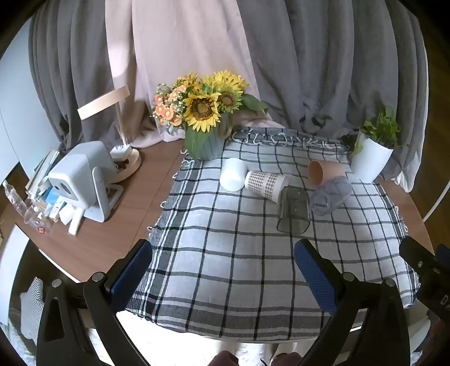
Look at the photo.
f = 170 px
As for the checked cloth and the white plant pot, the farther away is the white plant pot.
The estimated width of the white cup located at (x=233, y=174) is 2.4 inches.
Measured in 3D, the distance from the checked cloth located at (x=225, y=253) to the white plant pot located at (x=370, y=160) is 19.8 inches.
The vector from the wooden table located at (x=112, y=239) to the pink cup located at (x=323, y=172) has a length of 22.0 inches.
Measured from the camera, the checked paper cup located at (x=266, y=183) is 15.0 inches away.
